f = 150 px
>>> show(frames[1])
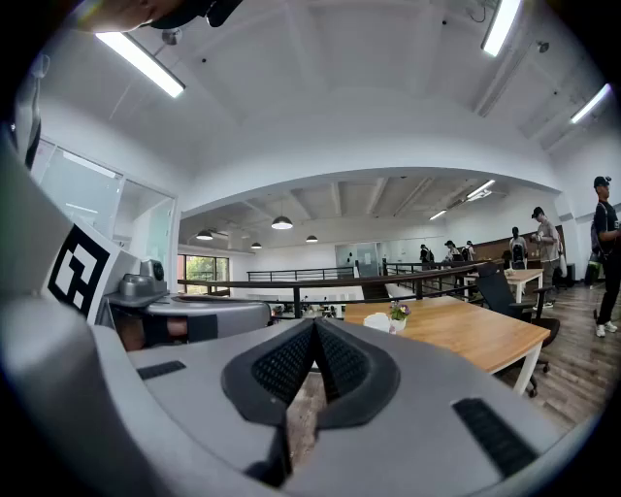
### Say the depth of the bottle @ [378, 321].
About 0.43 m.

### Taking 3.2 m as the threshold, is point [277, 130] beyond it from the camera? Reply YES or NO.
NO.

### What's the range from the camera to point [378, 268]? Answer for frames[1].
About 5.82 m.

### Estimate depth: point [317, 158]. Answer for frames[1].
About 1.56 m.

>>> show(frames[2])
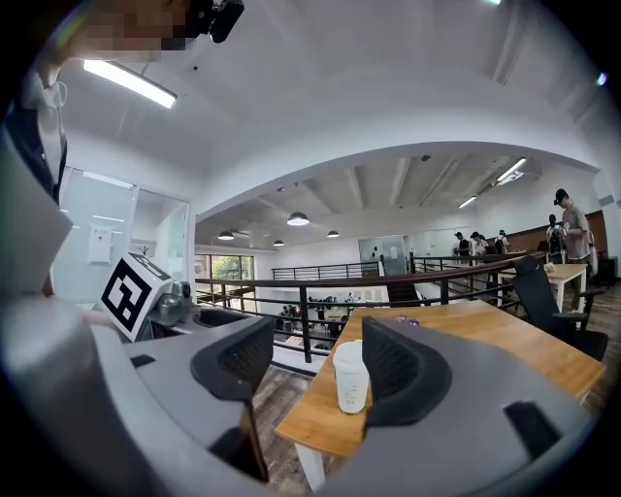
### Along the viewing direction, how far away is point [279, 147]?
About 1.58 m.

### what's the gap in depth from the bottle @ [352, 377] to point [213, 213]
About 1.98 m.

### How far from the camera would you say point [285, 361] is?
About 1.31 m.

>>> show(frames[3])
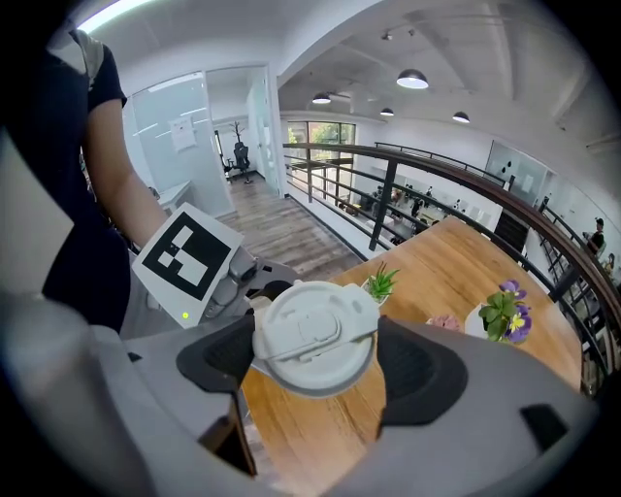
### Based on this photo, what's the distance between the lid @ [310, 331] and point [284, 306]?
About 0.03 m.

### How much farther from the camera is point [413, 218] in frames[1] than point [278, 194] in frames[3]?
2.71 m.

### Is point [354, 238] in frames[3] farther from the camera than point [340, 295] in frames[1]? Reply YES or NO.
NO.

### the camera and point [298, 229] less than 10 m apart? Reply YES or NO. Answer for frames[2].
YES.

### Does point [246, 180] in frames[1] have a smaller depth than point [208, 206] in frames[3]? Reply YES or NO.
YES.

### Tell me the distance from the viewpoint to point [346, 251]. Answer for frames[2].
About 5.70 m.

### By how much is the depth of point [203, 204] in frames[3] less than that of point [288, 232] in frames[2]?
4.09 m.

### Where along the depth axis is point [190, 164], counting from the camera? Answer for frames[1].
About 1.99 m.

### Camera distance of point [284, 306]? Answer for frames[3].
About 0.10 m.

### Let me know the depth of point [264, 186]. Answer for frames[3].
About 3.13 m.

